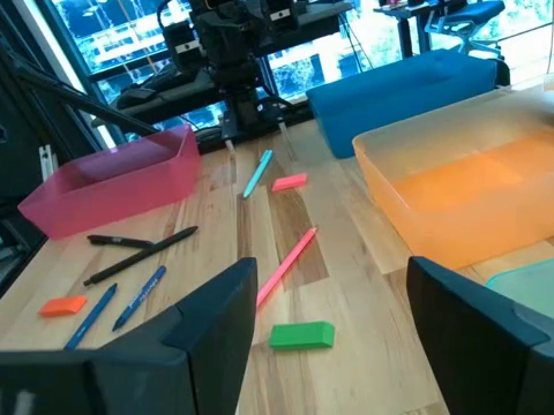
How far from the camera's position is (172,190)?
1.900 feet

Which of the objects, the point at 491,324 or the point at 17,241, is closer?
the point at 491,324

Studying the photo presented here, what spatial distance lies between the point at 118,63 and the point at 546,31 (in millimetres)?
3928

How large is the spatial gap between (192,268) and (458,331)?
0.37 m

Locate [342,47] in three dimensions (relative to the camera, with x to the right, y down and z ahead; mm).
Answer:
(609, -1487, 3439)

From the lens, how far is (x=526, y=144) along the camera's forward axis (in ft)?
1.38

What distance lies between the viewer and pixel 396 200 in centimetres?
30.6

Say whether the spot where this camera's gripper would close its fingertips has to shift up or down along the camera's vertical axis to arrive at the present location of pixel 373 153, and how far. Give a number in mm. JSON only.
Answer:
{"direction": "up", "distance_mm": 81}

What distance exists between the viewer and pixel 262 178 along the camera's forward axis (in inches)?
22.46

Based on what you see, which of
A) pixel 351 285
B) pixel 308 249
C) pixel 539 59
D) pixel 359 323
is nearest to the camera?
pixel 359 323

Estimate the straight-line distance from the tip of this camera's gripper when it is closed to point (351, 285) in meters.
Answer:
0.23

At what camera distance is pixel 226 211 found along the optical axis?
51.3 cm

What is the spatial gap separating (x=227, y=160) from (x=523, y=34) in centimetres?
376.9

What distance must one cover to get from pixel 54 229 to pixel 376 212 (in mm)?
485

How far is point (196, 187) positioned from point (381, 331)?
0.42m

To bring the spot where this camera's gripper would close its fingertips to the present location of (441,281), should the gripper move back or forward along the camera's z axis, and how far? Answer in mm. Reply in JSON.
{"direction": "back", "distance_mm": 24}

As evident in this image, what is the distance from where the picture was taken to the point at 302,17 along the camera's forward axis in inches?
40.18

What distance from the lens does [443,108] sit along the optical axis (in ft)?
1.39

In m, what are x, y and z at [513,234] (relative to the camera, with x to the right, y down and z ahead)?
(0.189, 0.022, 0.285)

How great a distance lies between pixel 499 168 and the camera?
0.40 metres

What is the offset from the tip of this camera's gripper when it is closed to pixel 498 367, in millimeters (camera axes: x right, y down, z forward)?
(21, 10, -45)

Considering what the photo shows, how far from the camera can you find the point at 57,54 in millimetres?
3219

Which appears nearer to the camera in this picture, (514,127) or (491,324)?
(491,324)

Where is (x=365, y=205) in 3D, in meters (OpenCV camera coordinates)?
(0.101, -0.002, 0.422)

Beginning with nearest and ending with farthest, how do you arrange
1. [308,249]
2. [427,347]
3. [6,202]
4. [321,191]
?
[427,347] < [308,249] < [321,191] < [6,202]

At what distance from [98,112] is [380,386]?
663 mm

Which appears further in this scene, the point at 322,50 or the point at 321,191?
the point at 322,50
